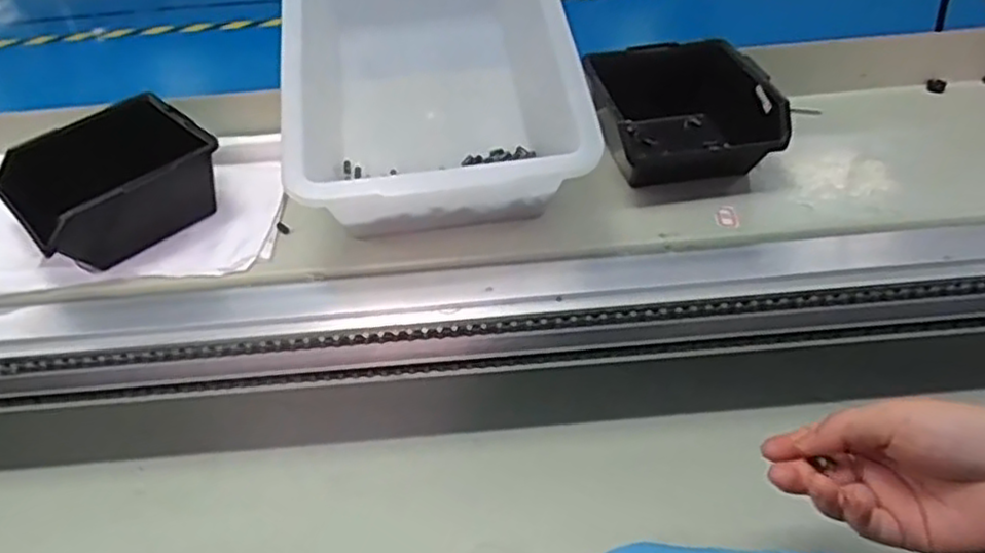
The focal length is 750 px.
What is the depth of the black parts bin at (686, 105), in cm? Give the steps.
Endpoints: (597, 113), (791, 113)
Physical span: about 15.1 cm
Span in pixels = 791 - 597 = 194 px
Depth = focal length * physical span / span in pixels = 750 * 15.1 / 194 = 58.4 cm
